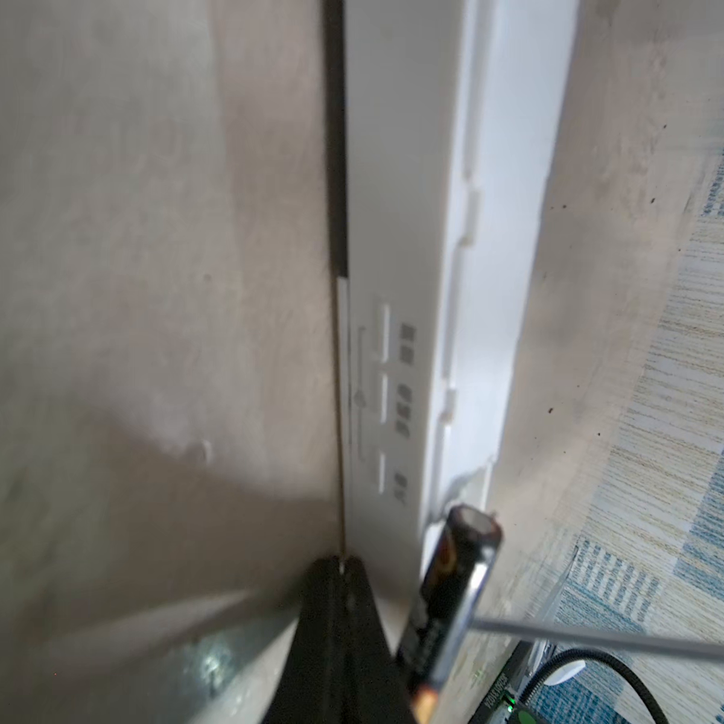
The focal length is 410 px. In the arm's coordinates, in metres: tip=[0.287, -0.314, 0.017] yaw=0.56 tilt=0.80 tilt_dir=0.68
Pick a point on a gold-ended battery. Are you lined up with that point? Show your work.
Gold-ended battery: pixel (452, 595)
Where the gripper would land if lowered straight down: (334, 584)
Offset right in the picture ≈ 0.001 m
Offset up in the picture ≈ 0.018 m (measured in the arm's xy plane; from this camera angle, the point appears below the landing spot)
Picture right, in the arm's axes = (cos(yaw), sin(yaw)) = (cos(0.56), sin(0.56)) = (0.847, 0.531)
Picture up, in the arm's axes = (-sin(yaw), cos(yaw)) = (-0.531, 0.847)
Move = offset right × picture right + offset up × picture up = 0.001 × (0.847, 0.531) + 0.018 × (-0.531, 0.847) = (-0.009, 0.016) m
Target = tip + move = (0.287, -0.314) + (-0.009, 0.016) = (0.278, -0.298) m
Length of the move = √((-0.009)² + 0.016²) = 0.018 m
Lined up (within 0.02 m)? 0.018 < 0.02, so yes
